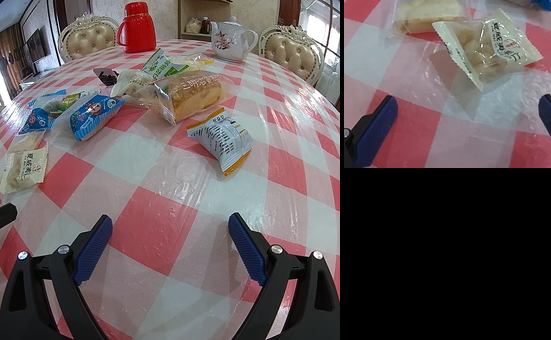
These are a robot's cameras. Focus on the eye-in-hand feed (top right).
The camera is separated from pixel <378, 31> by 0.153 metres.
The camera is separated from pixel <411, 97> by 0.127 metres.
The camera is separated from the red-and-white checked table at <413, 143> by 0.114 metres.
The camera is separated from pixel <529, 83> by 0.130 metres.
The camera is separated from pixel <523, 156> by 0.107 metres.
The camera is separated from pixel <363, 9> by 0.166 metres.
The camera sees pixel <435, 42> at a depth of 0.147 metres.
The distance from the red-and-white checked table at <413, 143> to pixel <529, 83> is 0.101 metres.
